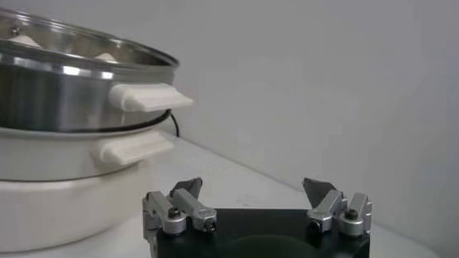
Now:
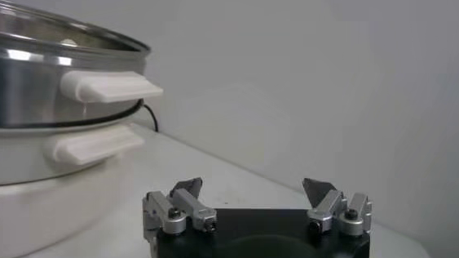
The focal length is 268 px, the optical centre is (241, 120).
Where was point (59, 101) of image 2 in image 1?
[105, 110]
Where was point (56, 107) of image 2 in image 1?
[103, 115]
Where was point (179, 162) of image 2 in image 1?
[201, 166]
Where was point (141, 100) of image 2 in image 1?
[169, 110]
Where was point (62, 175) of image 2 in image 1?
[103, 174]
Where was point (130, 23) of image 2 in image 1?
[157, 35]
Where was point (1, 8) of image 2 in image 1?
[51, 26]
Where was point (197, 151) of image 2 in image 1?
[217, 156]
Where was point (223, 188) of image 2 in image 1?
[242, 192]
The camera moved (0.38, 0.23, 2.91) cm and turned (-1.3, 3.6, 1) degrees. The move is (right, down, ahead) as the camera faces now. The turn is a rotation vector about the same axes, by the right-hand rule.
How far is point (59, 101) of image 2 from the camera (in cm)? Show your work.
Same point in image 1: (105, 110)
Lens distortion: small
Corrected for the turn = (105, 110) rotated by (1.3, -3.6, -1) degrees = (83, 106)
Shift in x = 83 − 59 = 24 px
Pixels from centre = 83 − 241 = -158 px
Depth = (focal length × move right − pixels from centre × move ahead) / shift = (268 × 0.38 − (-158) × 2.91) / 24 = (101.84 − (-459.78)) / 24 = 561.62 / 24 = 23.4 cm
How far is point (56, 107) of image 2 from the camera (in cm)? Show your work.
Same point in image 1: (103, 115)
Lens distortion: small
Corrected for the turn = (103, 115) rotated by (1.3, -3.6, -1) degrees = (81, 111)
Shift in x = 81 − 56 = 25 px
Pixels from centre = 81 − 241 = -160 px
Depth = (focal length × move right − pixels from centre × move ahead) / shift = (268 × 0.38 − (-160) × 2.91) / 25 = (101.84 − (-465.6)) / 25 = 567.44 / 25 = 22.7 cm
